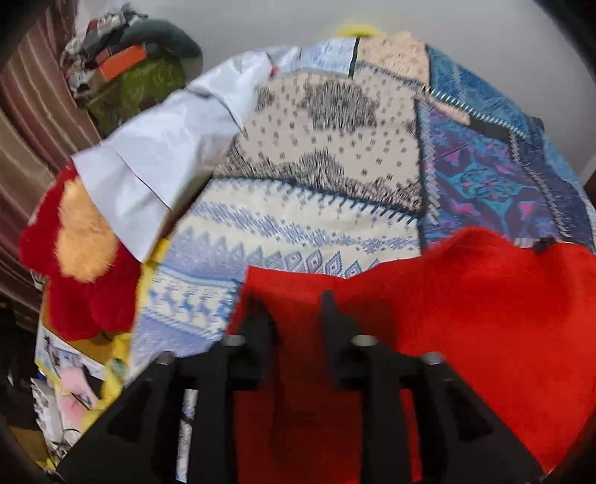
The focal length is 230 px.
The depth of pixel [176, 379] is 2.4 in.
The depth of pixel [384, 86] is 10.8 in.
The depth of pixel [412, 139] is 9.8 in.
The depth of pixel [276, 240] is 7.9 in.
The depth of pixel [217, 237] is 8.0 in.
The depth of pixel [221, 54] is 35.7 in.
